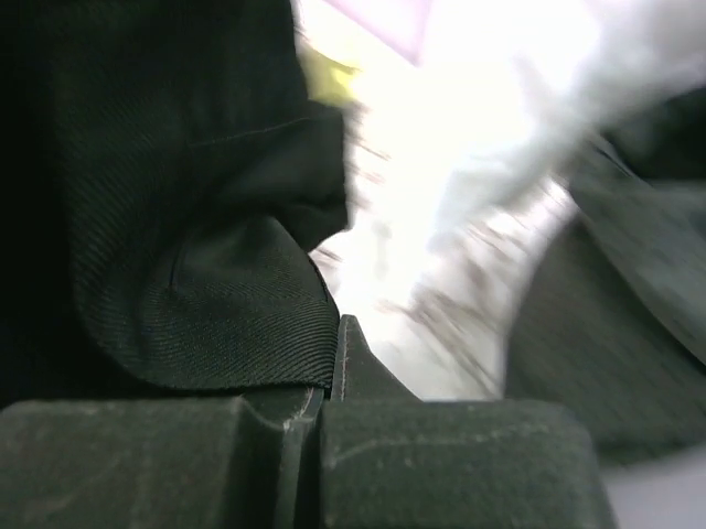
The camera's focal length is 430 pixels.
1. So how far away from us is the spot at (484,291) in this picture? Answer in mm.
Close to 607mm.
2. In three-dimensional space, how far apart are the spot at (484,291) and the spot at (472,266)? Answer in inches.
About 1.6in, straight-line.
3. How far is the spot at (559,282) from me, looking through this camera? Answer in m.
Roughly 0.316m from the viewpoint.
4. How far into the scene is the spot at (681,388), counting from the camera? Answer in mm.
233mm or so.
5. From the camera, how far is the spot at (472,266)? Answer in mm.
Around 620mm.
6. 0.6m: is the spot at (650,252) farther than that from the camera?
no
